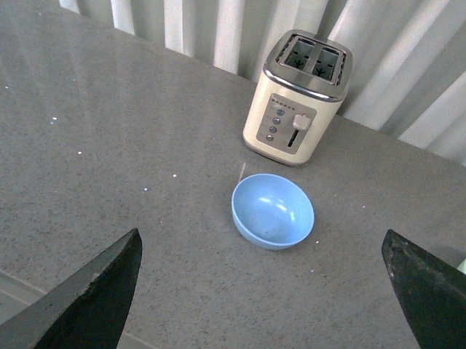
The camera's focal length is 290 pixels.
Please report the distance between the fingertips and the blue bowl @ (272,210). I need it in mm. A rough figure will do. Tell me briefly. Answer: Roughly 414 millimeters.
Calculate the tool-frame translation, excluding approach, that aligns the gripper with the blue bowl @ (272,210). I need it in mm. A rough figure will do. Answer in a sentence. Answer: Go 62 millimeters to the right and 234 millimeters down.
